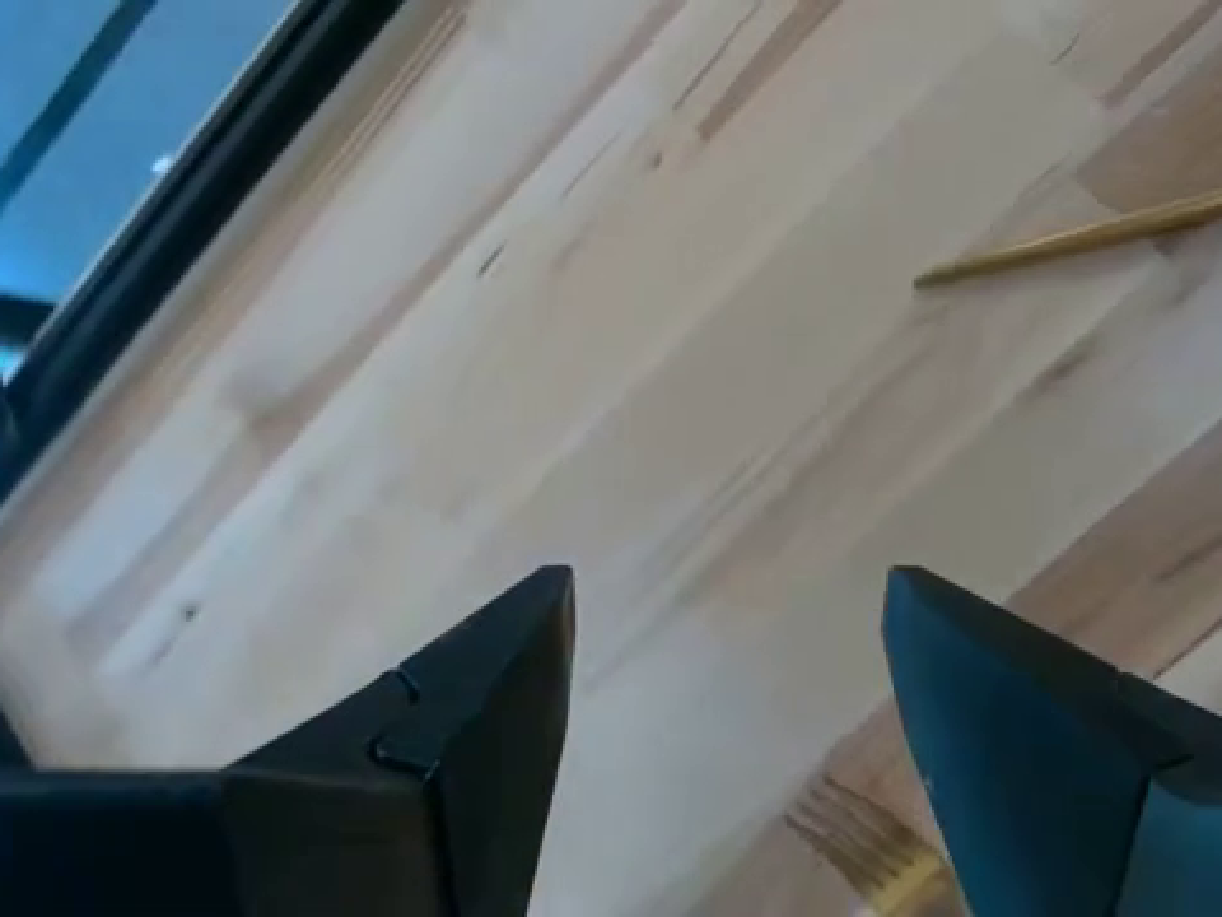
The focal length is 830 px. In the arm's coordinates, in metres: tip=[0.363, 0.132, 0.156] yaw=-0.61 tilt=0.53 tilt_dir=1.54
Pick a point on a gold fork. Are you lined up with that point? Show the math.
Gold fork: pixel (894, 867)
Going straight down, the gripper lands at: (863, 566)
Offset right in the image ≈ 0.008 m
Offset up in the image ≈ -0.097 m
Image right, in the arm's axes = (cos(yaw), sin(yaw)) = (cos(-0.61), sin(-0.61)) = (0.820, -0.573)
Image up, in the arm's axes = (-sin(yaw), cos(yaw)) = (0.573, 0.820)
Move = offset right × image right + offset up × image up = 0.008 × (0.820, -0.573) + (-0.097) × (0.573, 0.820) = (-0.049, -0.084) m
New position = tip + move = (0.363, 0.132) + (-0.049, -0.084) = (0.314, 0.048) m
Distance to move = √((-0.049)² + (-0.084)²) = 0.097 m
Lined up (within 0.02 m)? 0.097 ≥ 0.02, so no
